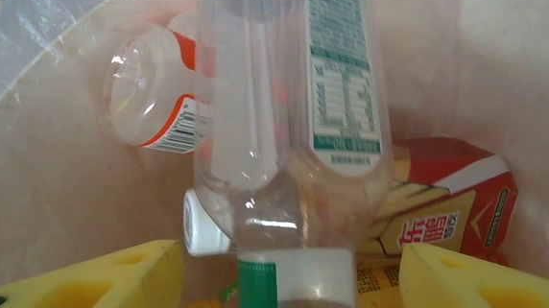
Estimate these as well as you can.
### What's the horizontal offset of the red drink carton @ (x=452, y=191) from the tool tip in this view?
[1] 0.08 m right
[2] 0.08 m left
[1] 0.08 m right

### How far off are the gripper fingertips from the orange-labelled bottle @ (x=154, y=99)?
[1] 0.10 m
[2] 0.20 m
[1] 0.10 m

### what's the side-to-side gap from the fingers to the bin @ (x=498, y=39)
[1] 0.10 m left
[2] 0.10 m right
[2] 0.10 m right

